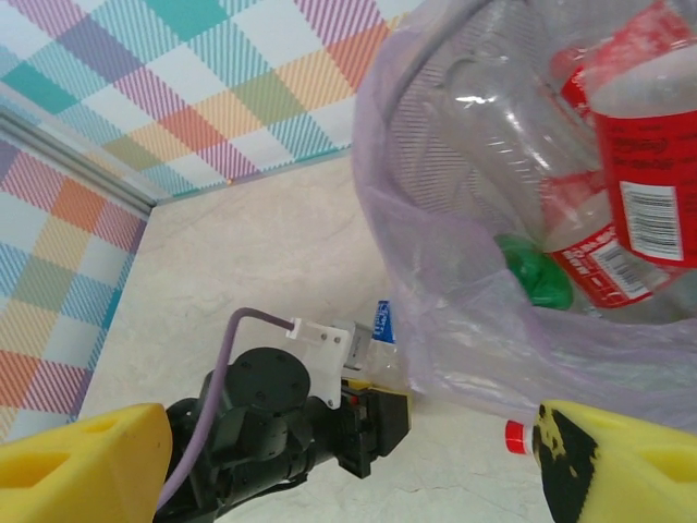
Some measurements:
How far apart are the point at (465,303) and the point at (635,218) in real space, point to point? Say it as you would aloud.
eight centimetres
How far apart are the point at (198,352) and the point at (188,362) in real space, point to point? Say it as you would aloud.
two centimetres
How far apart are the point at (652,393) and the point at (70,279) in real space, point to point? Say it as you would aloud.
ninety-five centimetres
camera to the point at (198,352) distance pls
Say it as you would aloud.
sixty-eight centimetres
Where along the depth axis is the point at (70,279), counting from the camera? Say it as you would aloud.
eighty-four centimetres
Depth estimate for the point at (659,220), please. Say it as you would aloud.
sixteen centimetres
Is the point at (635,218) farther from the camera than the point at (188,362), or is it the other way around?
the point at (188,362)
